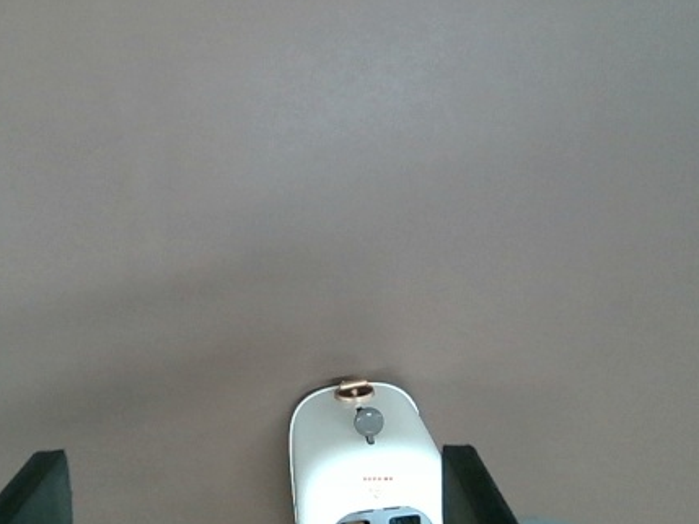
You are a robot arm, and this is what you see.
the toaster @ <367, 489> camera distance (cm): 52.7
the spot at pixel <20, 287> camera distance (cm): 61.9
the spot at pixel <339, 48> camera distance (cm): 60.5
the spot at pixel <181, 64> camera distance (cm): 59.5
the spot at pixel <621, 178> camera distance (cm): 65.2
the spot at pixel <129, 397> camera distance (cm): 64.8
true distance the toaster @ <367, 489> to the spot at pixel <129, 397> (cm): 27.5
